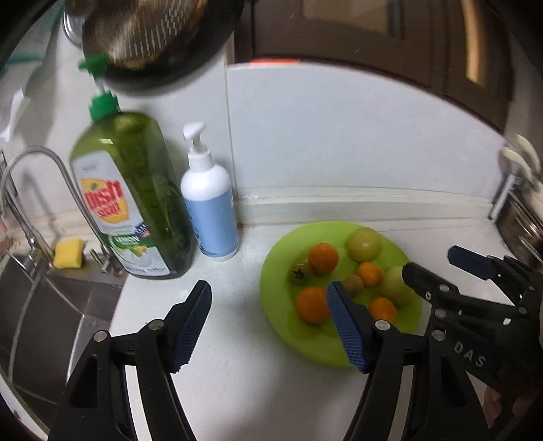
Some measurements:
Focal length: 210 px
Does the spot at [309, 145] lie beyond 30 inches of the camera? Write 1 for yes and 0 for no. 0
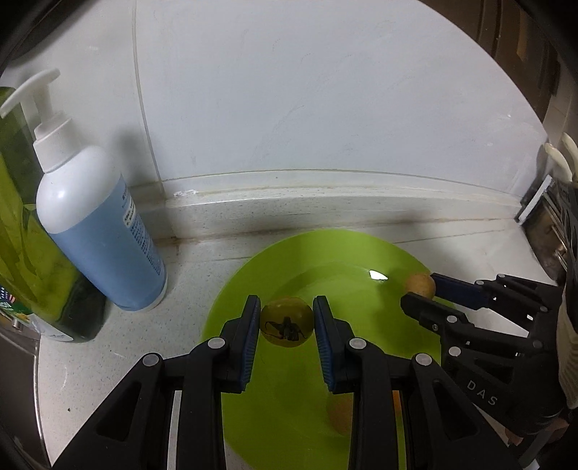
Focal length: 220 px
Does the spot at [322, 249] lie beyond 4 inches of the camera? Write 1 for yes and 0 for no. 1
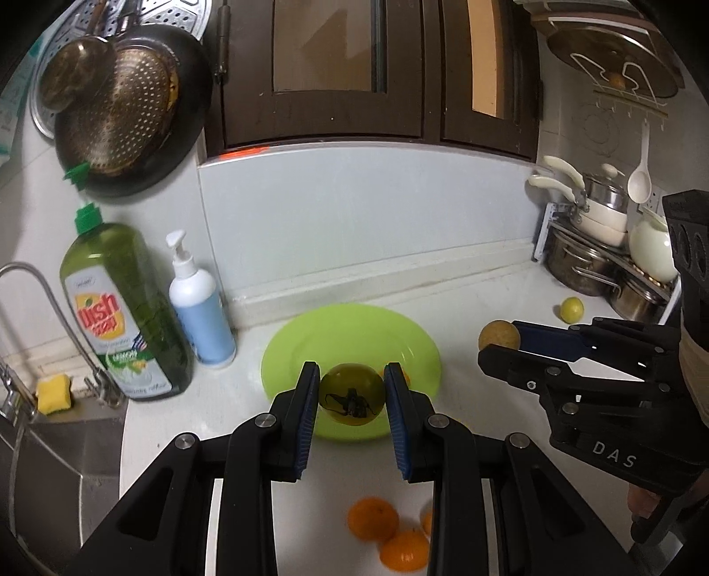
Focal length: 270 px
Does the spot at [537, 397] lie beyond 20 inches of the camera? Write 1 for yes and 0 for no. 0
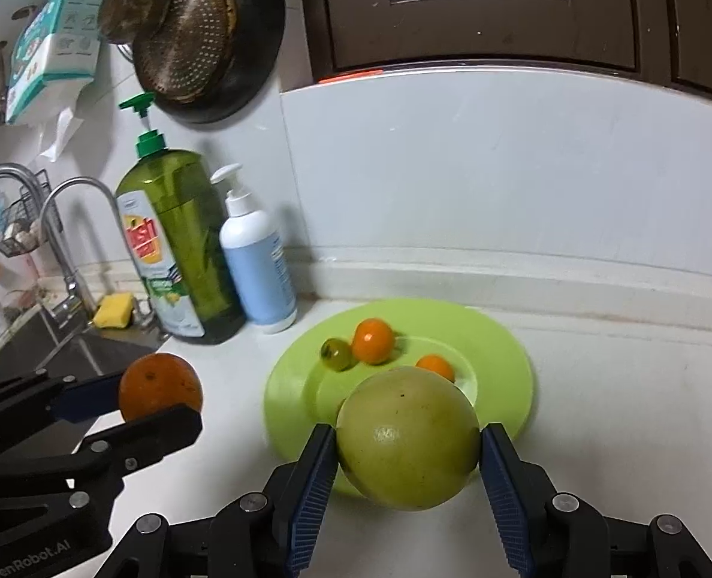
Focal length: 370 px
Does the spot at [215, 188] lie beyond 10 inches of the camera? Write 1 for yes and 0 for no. 1
